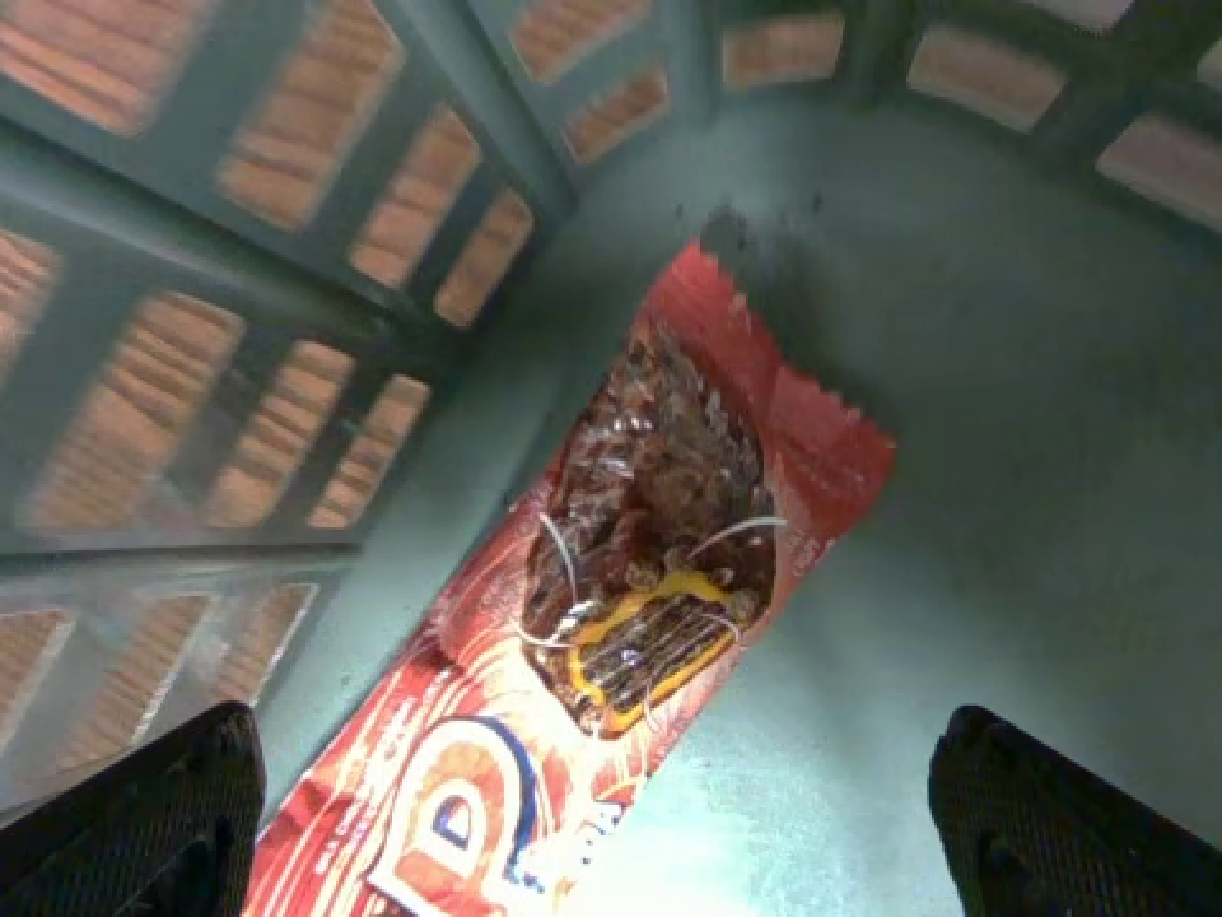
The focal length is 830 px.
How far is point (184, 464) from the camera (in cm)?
8.7
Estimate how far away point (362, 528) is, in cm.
13.1
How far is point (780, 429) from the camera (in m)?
0.131
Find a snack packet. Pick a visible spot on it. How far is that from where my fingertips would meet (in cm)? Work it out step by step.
Where the fingertips would meet: at (582, 753), depth ≈ 9.5 cm
Snack packet: at (714, 475), depth ≈ 12.6 cm
Forward = object depth − fingertip depth = 12.6 − 9.5 = 3.1 cm
Right of the fingertips ≈ 2.0 cm
Down from the fingertips ≈ -3.2 cm
Straight-line distance = √(forward² + right² + down²) = √(3.1² + 2.0² + (-3.2)²) = 4.9 cm
